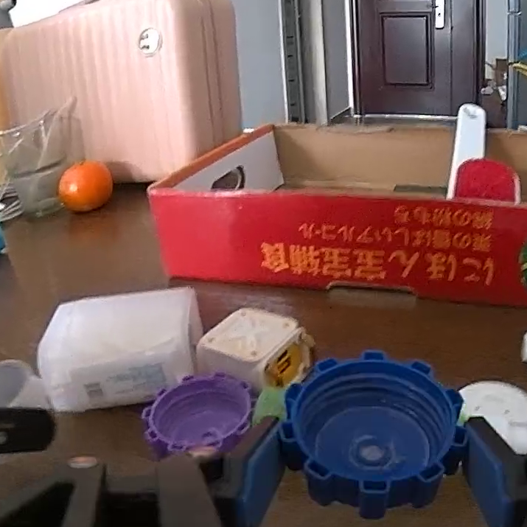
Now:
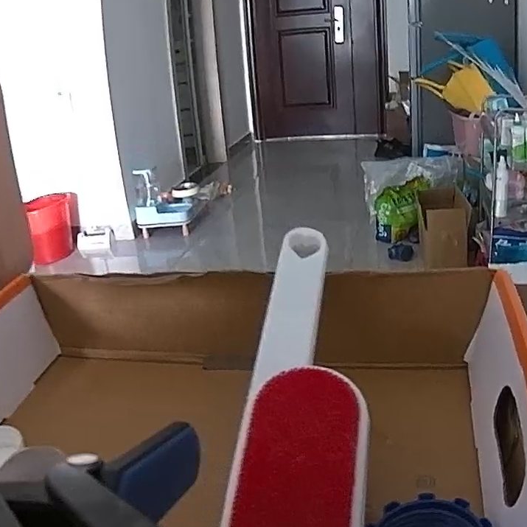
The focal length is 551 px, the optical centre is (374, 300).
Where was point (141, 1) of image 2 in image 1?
out of view
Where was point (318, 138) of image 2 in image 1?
[415, 117]
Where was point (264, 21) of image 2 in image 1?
[368, 2]
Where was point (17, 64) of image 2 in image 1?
hidden
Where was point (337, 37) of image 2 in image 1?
[438, 22]
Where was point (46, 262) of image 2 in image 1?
hidden
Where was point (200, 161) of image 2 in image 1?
hidden
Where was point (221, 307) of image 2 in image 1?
[413, 150]
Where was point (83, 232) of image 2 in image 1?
hidden
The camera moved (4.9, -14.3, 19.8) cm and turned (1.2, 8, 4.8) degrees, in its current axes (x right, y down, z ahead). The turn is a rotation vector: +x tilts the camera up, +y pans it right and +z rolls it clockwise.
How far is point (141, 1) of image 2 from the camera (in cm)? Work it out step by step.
Same point in image 1: out of view, so can't triangulate
Depth by eye ≈ 251.1 cm
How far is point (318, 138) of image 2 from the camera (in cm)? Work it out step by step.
Same point in image 1: (415, 117)
Lens distortion: too large to triangulate
Depth by eye ≈ 452.1 cm
